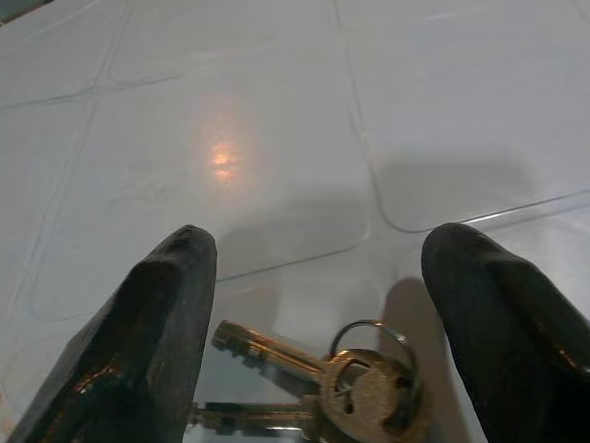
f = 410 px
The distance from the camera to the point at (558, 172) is 0.134 m.
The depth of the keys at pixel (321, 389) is 0.093 m.
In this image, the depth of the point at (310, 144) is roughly 0.151 m.
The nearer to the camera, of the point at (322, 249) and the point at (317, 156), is the point at (322, 249).
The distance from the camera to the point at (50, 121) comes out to 0.173 m.
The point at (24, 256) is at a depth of 0.133 m.
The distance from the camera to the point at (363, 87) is 0.168 m.
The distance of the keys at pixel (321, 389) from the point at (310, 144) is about 0.089 m.
